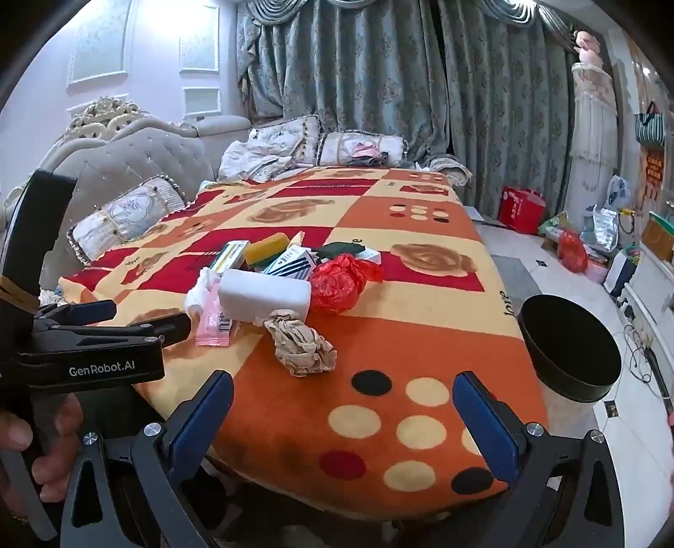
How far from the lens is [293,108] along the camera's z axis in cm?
179.9

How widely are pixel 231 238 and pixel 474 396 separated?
542mm

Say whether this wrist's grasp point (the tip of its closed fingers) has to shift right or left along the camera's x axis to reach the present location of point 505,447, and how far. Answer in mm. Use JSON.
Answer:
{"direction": "right", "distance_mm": 51}

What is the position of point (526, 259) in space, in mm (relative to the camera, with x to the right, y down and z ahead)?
(1268, -273, 1403)

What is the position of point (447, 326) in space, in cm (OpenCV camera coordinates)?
(12.3, 3.0, 27.4)

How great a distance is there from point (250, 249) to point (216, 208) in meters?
0.683

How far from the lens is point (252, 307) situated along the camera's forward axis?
23.5cm

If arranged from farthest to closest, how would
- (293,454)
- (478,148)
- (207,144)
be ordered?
(478,148) → (207,144) → (293,454)

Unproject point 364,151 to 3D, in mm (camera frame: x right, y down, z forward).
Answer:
(169, -962, 1481)

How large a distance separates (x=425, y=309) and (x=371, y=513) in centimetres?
22.8

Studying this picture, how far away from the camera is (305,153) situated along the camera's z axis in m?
1.803

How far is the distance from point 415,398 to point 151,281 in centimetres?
48.0

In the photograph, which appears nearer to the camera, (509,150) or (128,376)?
(128,376)

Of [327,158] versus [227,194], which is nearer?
[227,194]

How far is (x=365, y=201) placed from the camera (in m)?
0.670

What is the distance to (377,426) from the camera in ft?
0.617

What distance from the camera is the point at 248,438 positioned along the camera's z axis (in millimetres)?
184

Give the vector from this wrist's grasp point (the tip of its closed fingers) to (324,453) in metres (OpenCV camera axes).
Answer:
(-0.011, 0.081, 0.045)

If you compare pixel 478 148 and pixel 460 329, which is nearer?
pixel 460 329

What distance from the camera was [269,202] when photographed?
28.30 inches

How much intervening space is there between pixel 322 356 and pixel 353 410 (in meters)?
0.055

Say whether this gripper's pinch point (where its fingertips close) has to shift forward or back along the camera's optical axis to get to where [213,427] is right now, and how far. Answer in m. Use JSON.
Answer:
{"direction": "back", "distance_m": 0.046}

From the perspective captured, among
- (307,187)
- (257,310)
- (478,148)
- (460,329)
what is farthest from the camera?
(478,148)

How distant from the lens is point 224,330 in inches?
10.47

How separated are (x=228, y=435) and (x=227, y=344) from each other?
106 mm

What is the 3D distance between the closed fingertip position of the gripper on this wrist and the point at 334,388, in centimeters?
10.0

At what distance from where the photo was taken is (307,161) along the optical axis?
1.801m
